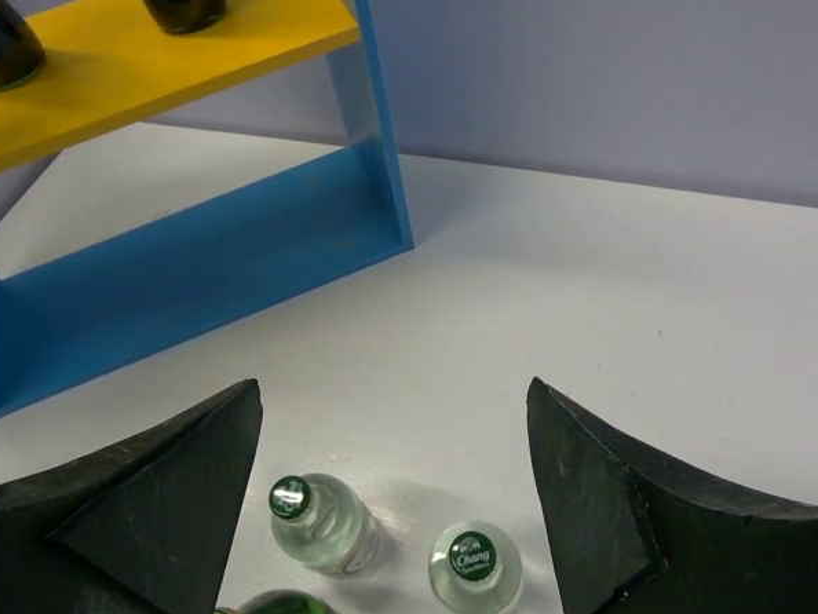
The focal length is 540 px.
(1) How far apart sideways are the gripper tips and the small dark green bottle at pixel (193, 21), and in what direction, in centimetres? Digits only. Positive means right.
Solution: -17.3
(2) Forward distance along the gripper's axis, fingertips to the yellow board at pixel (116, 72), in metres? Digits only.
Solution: 0.342
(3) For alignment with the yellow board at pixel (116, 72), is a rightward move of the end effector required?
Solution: nope
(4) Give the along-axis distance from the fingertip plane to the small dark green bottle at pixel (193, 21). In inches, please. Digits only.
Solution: 15.1
